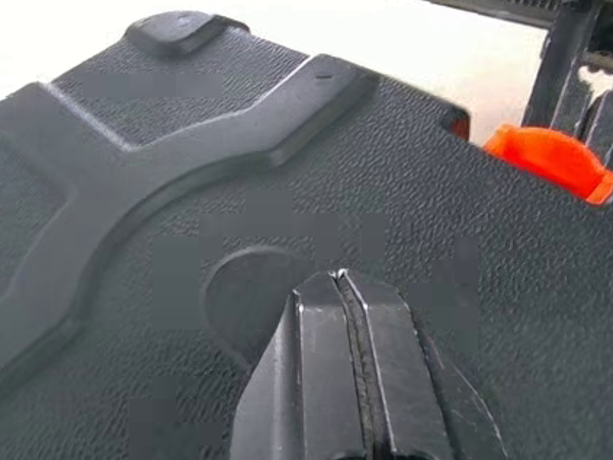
closer one (the point at <355, 277>, the point at <204, 73>) - the point at <355, 277>
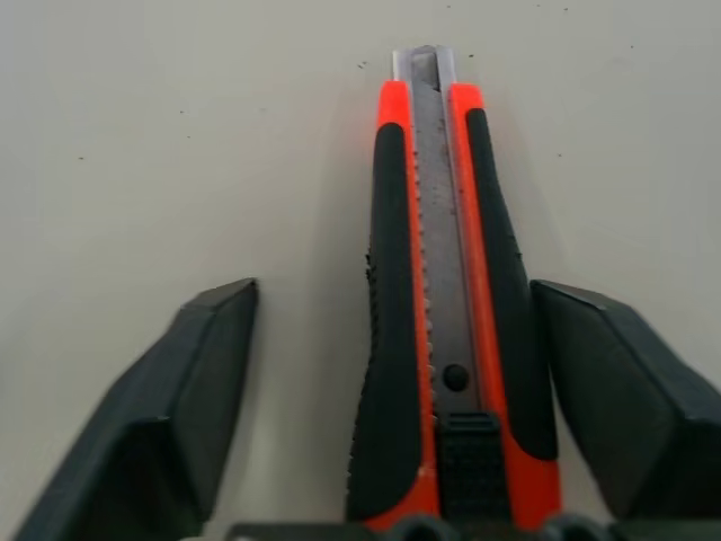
closer one (the point at <457, 21>, the point at <272, 280>) - the point at <272, 280>
